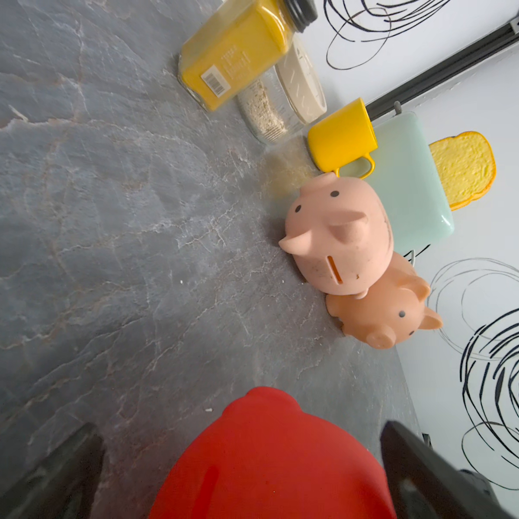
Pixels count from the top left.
Report fingertip-to-yellow spice bottle range. Answer in centimeters. Leave out the unit.
Answer:
22.9
Report fingertip-to-peach-tan piggy bank at pixel column 338, row 229 range. Answer in centimeters. Leave out the unit.
Answer:
19.6
Report fingertip-to-beige lid range. Answer in centimeters. Leave out the unit.
Answer:
29.2
